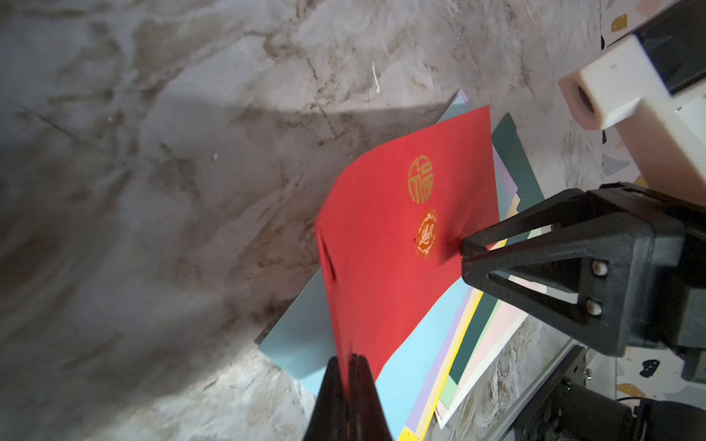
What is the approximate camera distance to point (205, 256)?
0.363 ft

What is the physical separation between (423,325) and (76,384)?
0.18 meters

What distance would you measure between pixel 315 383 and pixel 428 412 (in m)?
0.10

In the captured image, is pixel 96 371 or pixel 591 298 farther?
pixel 591 298

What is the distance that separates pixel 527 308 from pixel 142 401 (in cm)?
19.8

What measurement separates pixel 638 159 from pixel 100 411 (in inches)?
9.78

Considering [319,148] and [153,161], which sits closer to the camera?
[153,161]

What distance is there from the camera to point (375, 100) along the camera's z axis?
0.520ft

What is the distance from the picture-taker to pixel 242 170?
118 millimetres

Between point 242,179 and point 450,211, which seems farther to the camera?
point 450,211

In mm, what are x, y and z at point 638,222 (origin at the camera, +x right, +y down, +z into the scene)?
(137, -3, 117)

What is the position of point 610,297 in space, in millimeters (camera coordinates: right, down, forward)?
(124, 30, 117)

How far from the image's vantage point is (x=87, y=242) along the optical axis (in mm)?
90

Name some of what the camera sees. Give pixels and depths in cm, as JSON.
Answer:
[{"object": "red envelope", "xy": [401, 275], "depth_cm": 15.2}]

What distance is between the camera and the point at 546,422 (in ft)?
0.98

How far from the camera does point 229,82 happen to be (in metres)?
0.11

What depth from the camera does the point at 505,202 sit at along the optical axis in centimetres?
24.9

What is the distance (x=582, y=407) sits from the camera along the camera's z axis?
298 millimetres
